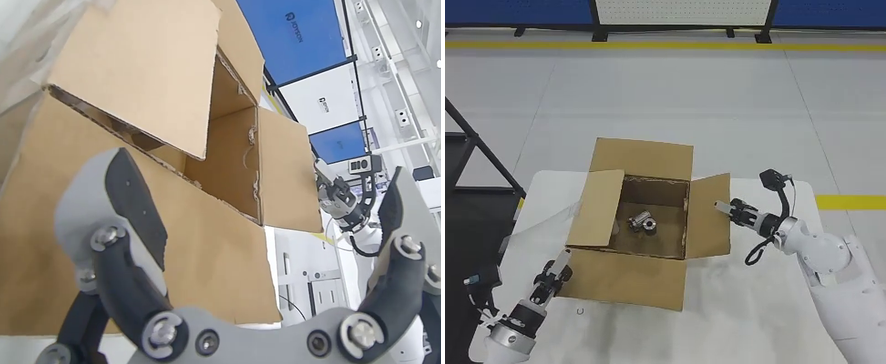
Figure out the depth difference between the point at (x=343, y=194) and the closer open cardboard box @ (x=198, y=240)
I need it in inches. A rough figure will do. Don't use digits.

eight inches

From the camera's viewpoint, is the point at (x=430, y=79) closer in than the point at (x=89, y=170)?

nope

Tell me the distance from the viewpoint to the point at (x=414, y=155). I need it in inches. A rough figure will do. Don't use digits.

two hundred twenty-five inches

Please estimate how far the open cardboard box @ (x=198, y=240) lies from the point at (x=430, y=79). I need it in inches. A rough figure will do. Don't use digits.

three hundred five inches

